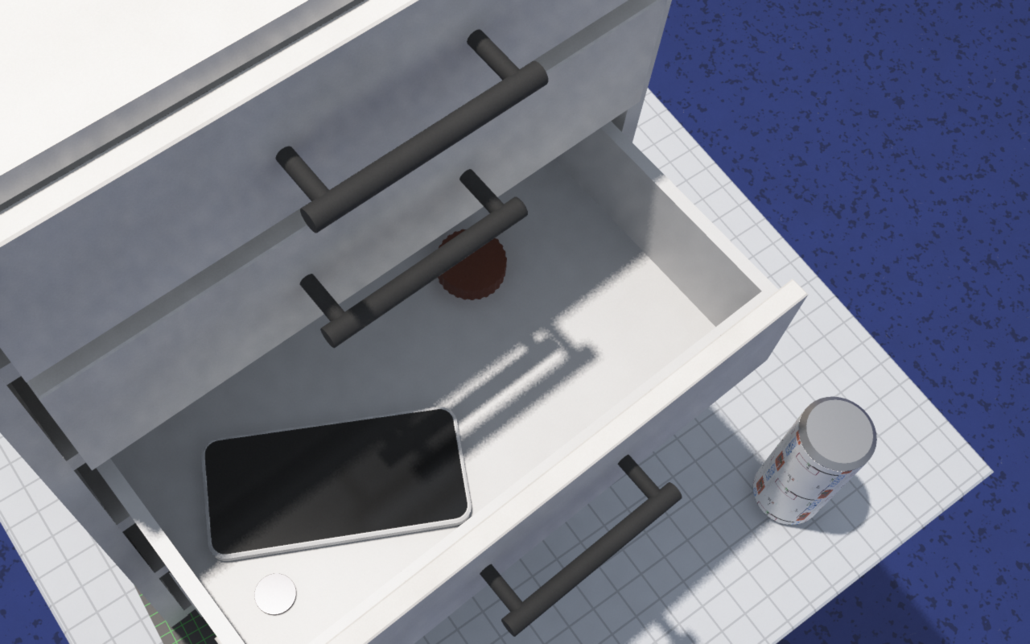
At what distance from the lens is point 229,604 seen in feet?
2.13

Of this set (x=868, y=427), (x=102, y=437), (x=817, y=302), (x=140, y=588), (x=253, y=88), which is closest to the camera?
(x=253, y=88)

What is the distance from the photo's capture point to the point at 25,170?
0.40m

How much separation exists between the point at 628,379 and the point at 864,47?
1379 millimetres

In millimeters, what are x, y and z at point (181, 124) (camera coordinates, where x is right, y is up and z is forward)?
(-116, 68, 425)

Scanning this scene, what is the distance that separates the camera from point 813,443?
81.2cm

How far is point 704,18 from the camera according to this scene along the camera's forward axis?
1929 millimetres

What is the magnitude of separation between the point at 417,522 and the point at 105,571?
1.070 ft

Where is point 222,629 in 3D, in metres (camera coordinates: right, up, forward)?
(-0.137, -0.144, 0.574)

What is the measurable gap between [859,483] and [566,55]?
504 millimetres

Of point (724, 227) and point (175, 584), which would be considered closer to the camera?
point (175, 584)

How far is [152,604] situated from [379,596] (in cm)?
27.9

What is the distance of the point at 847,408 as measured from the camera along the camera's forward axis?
0.82 meters

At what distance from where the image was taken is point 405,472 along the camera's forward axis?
67.8cm

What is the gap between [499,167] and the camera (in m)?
0.62

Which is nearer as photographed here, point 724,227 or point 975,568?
point 724,227

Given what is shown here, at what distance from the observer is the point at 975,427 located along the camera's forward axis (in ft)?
5.44
